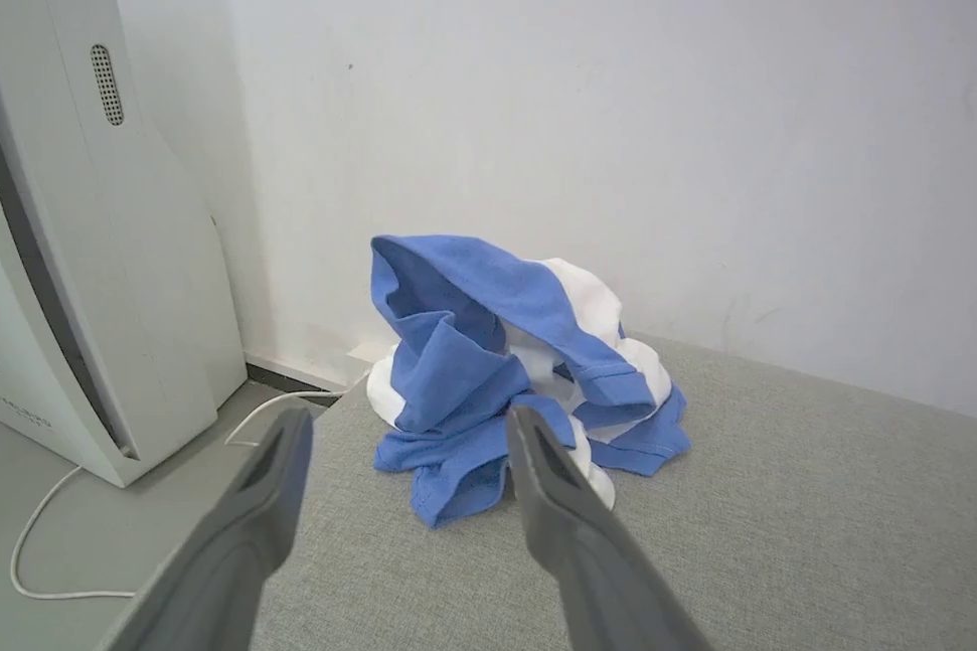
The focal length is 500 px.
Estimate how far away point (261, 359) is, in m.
1.072
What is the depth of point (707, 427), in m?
0.336
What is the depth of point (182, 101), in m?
0.820
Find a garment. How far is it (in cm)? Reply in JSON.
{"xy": [504, 320], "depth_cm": 26.4}
